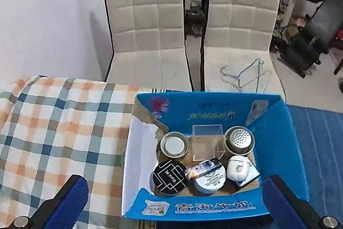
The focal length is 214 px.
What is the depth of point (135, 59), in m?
1.093
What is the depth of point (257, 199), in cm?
37.9
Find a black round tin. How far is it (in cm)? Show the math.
Pixel: (168, 178)
Edge pixels: (167, 160), (173, 195)
Size in pixels = √((173 - 167)² + (195 - 160)²) = 36 px
Actual size ≈ 7.3 cm
Distance from the camera = focal length × actual size / size in pixels = 214 × 7.3 / 36 = 43.4 cm
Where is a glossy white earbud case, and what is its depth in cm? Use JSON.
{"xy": [238, 167], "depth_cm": 40.1}
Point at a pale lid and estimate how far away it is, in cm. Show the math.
Pixel: (172, 143)
Edge pixels: (161, 138), (187, 151)
Size in pixels = √((187 - 161)² + (151 - 138)²) = 29 px
Actual size ≈ 6.5 cm
Distance from the camera = focal length × actual size / size in pixels = 214 × 6.5 / 29 = 48.0 cm
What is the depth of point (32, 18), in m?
0.604
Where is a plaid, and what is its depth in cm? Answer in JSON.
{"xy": [50, 127], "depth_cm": 50.8}
